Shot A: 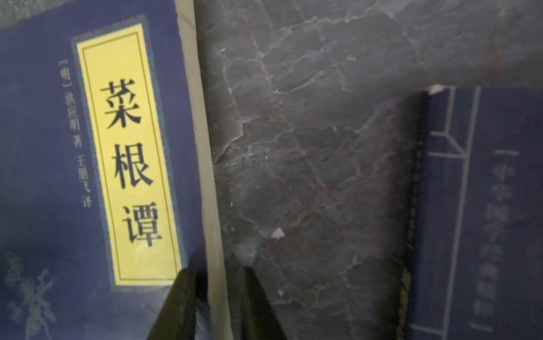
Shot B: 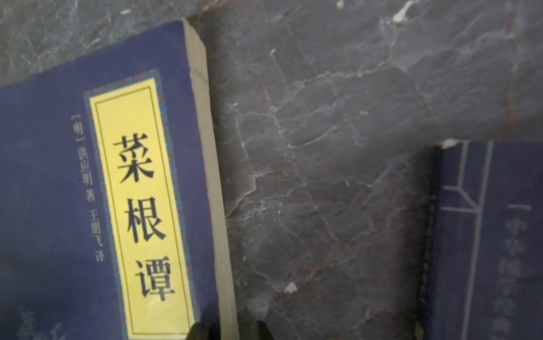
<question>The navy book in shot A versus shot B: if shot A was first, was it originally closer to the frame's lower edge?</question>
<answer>no</answer>
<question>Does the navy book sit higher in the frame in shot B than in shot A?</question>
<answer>no</answer>
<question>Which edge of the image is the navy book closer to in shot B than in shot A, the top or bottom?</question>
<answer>bottom</answer>
